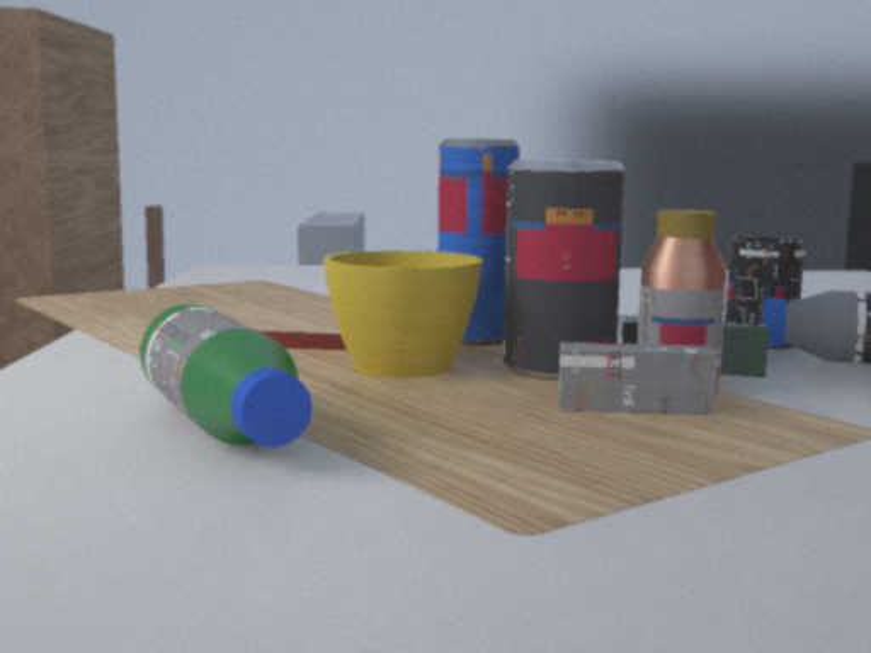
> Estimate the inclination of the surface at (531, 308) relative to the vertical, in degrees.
0
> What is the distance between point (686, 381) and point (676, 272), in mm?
60
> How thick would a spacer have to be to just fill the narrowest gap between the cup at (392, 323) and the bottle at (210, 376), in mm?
68
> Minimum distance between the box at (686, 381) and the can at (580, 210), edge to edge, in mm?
45
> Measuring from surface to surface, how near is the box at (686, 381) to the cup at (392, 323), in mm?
73
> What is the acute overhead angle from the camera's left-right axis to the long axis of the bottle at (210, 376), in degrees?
61
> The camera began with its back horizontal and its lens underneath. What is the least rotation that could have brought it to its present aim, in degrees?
80
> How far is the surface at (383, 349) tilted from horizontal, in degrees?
69
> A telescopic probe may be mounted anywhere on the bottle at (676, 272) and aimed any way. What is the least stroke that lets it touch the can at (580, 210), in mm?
19
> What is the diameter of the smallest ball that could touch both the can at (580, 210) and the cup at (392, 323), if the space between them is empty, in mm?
14
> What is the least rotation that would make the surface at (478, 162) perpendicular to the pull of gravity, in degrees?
90
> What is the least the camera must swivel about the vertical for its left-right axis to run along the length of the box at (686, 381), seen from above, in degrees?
4
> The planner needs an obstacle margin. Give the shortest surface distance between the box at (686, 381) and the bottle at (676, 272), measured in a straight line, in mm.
16
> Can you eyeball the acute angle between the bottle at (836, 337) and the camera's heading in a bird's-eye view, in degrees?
74
